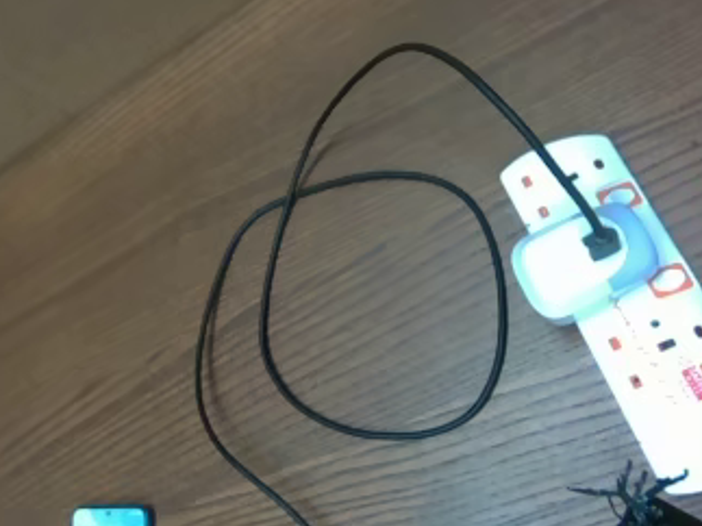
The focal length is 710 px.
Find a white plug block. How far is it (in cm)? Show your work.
Location: (700, 411)
Edge pixels: (587, 344), (694, 277)
Size in the image = sqrt((694 - 587)**2 + (344 - 277)**2) = 126 px
Real size ~ 6.6 cm
Distance from the camera = focal length * real size / size in the image = 710 * 6.6 / 126 = 37.2 cm
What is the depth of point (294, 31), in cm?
57.7
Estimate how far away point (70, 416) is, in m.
0.589
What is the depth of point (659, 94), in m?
0.429
